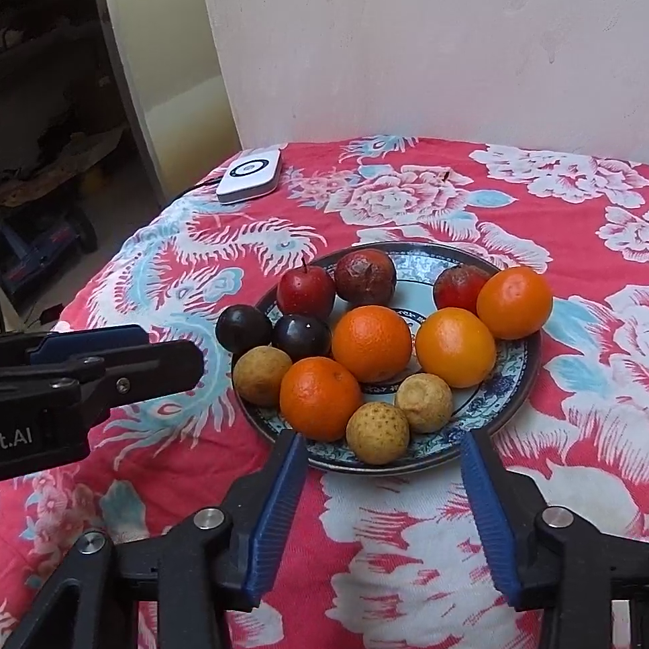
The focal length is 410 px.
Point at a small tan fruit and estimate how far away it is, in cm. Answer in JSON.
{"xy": [379, 434], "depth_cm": 14.0}
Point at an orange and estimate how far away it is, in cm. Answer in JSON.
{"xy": [454, 343], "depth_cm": 16.5}
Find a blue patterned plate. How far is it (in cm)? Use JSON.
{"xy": [487, 404], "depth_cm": 16.9}
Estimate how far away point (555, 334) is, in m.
0.20
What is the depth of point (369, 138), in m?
0.42
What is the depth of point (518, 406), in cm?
15.6
